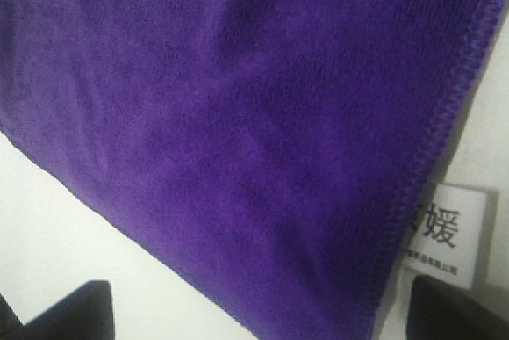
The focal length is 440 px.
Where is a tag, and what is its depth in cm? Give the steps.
Pixel: (447, 224)
Edge pixels: (435, 276), (453, 186)
Span in the image = sqrt((453 - 435)^2 + (276 - 186)^2) = 92 px
True span: about 2.4 cm
Distance from the camera = focal length * true span / span in the image = 440 * 2.4 / 92 = 11.5 cm
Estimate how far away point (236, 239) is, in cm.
16.5
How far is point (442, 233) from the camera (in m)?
0.114
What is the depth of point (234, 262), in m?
0.167
